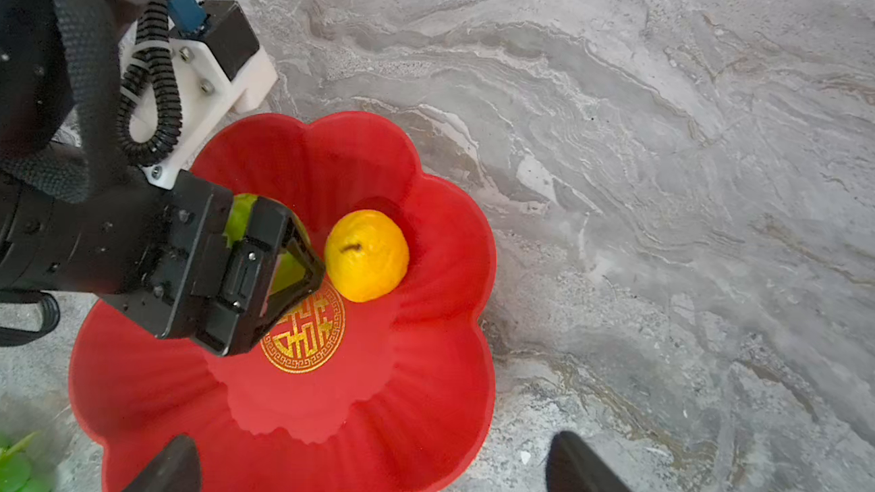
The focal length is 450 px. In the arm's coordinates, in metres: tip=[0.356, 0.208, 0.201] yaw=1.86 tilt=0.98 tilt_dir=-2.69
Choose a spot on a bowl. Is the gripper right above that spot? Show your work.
Bowl: at (334, 425)
Going straight down, the gripper lands at: (431, 459)
Gap right in the picture ≈ -0.060 m
Gap up in the picture ≈ 0.017 m
Picture right, in the arm's axes = (cos(yaw), sin(yaw)) = (cos(1.86), sin(1.86)) = (-0.285, 0.958)
Picture up, in the arm's axes = (-sin(yaw), cos(yaw)) = (-0.958, -0.285)
Move = gap right · picture right + gap up · picture up = -0.060 · (-0.285, 0.958) + 0.017 · (-0.958, -0.285) = (0.001, -0.062) m
New position = tip + move = (0.356, 0.208) + (0.001, -0.062) = (0.357, 0.146) m
Length of the move = √(0.001² + (-0.062)²) = 0.062 m
Lined up (within 0.02 m)? 0.062 ≥ 0.02, so no
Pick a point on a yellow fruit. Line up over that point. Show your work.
Yellow fruit: at (366, 248)
Going straight down, the gripper lands at: (431, 459)
Gap right in the picture ≈ -0.029 m
Gap up in the picture ≈ 0.099 m
Picture right, in the arm's axes = (cos(yaw), sin(yaw)) = (cos(1.86), sin(1.86)) = (-0.285, 0.958)
Picture up, in the arm's axes = (-sin(yaw), cos(yaw)) = (-0.958, -0.285)
Move = gap right · picture right + gap up · picture up = -0.029 · (-0.285, 0.958) + 0.099 · (-0.958, -0.285) = (-0.087, -0.056) m
New position = tip + move = (0.356, 0.208) + (-0.087, -0.056) = (0.269, 0.152) m
Length of the move = √((-0.087)² + (-0.056)²) = 0.103 m
Already lined up (within 0.02 m)? 0.103 ≥ 0.02, so no
